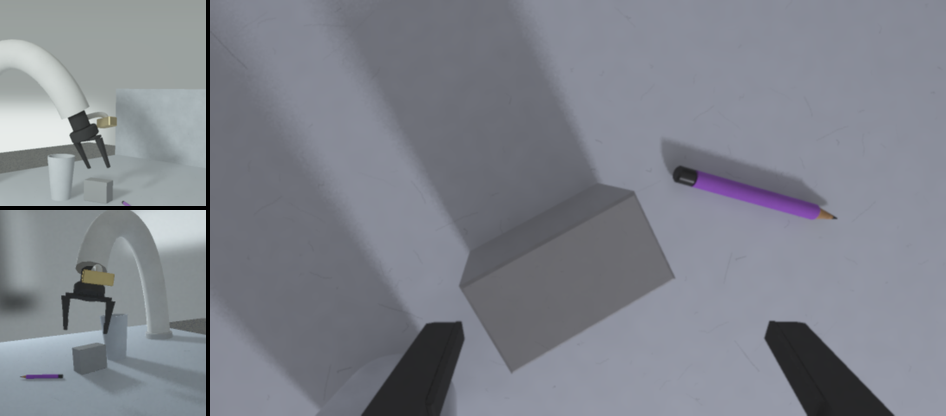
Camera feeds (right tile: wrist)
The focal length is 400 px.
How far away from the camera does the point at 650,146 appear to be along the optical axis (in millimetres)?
181

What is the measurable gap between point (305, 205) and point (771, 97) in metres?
0.206

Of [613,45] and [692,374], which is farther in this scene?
[692,374]

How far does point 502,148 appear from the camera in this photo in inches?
6.61

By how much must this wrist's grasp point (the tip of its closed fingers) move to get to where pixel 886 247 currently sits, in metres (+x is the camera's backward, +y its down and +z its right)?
(-0.112, -0.009, 0.154)

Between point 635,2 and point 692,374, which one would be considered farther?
point 692,374

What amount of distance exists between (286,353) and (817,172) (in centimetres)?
25.0

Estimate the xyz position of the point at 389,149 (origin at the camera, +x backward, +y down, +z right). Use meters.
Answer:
(-0.160, -0.023, -0.075)

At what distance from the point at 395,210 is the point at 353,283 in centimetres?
3.4

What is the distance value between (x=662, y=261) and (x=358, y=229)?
120 mm

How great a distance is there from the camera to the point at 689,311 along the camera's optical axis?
19.4 cm

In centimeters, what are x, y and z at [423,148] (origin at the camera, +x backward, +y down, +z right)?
(-16.2, -2.4, -6.2)

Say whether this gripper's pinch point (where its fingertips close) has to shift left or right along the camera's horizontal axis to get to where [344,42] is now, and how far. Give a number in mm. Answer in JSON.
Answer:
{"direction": "left", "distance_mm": 98}

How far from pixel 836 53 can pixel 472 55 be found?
0.170 meters

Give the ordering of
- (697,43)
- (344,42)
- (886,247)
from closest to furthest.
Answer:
(344,42), (697,43), (886,247)

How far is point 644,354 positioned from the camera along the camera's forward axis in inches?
7.55

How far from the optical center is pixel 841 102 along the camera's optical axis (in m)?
0.197

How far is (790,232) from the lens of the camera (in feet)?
0.655

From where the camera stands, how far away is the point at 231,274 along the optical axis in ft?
0.505

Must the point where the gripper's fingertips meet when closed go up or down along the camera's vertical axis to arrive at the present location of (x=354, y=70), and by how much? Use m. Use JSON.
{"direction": "up", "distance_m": 0.083}

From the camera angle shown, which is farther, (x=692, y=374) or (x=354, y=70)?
(x=692, y=374)

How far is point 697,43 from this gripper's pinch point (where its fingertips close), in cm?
13.8

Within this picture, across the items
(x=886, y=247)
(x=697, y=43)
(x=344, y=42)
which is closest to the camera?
(x=344, y=42)

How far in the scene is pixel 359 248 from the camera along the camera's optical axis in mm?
162

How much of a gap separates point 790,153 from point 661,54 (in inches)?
3.15

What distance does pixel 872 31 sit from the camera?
0.196 m

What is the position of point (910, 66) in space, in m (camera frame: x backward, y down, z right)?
(-0.202, -0.071, 0.167)
